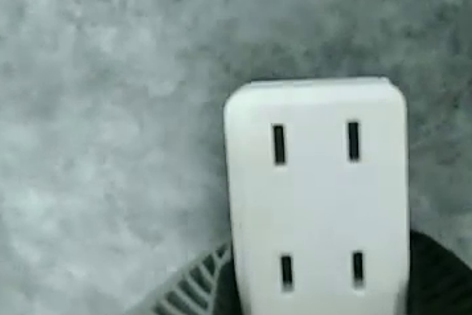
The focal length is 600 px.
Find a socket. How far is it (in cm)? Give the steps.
Position in the image: (317, 184)
Opposite edges: (231, 225), (408, 219)
Size in the image = √((408 - 231)² + (225 - 219)²) = 177 px
Real size ≈ 2.8 cm
Distance = focal length × real size / size in the image = 600 × 2.8 / 177 = 9.5 cm
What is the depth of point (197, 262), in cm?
10.3
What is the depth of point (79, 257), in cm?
11.5
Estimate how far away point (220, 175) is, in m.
0.109
